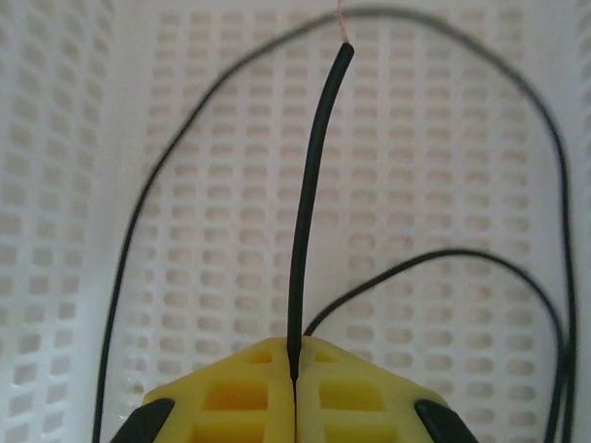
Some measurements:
Camera-to-point at [507, 151] range? Roughly is fine.
16 centimeters
Relative to the camera, is the point at [42, 180] nearer than the point at [553, 12]?
Yes
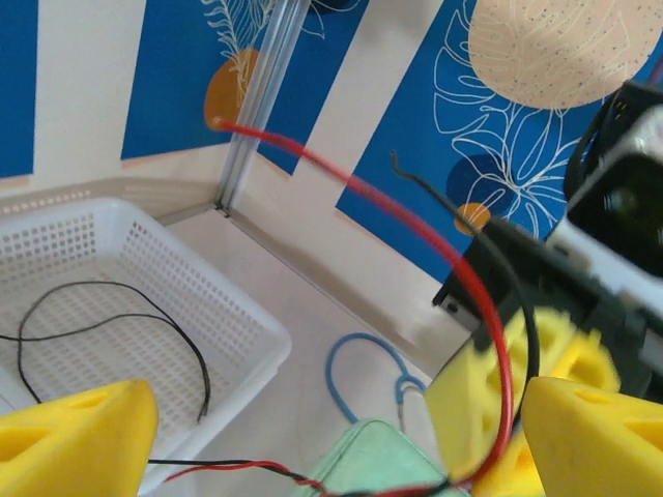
Camera-to-point at [32, 226] range? Roughly is fine.
49 centimeters
Relative to the camera, is the point at [212, 115] nearer than the point at [238, 420]?
No
